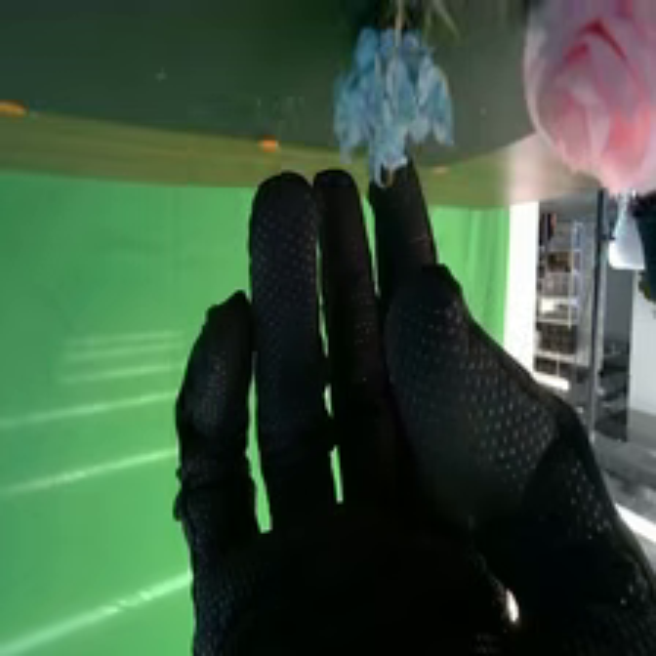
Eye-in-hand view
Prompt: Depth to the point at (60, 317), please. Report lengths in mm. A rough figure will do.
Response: 310

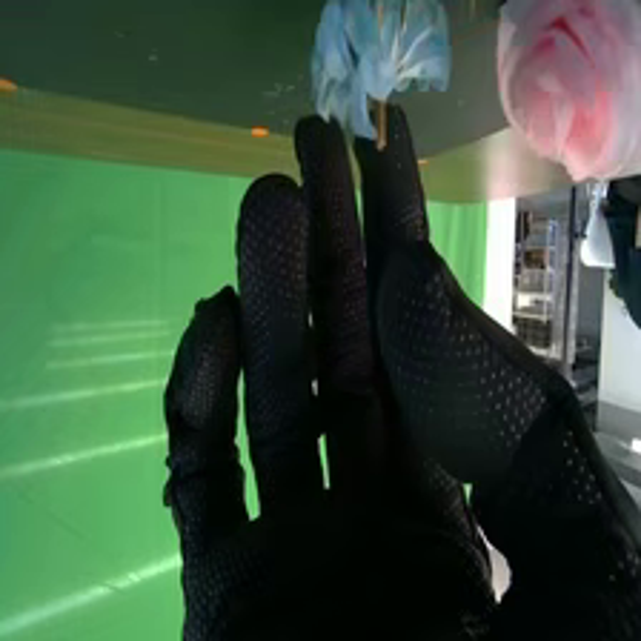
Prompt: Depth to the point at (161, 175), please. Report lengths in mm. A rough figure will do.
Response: 350

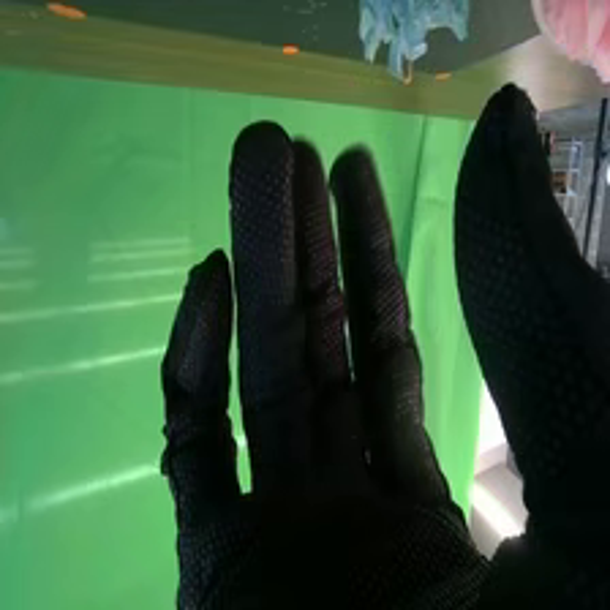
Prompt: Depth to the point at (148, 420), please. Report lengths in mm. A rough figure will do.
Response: 396

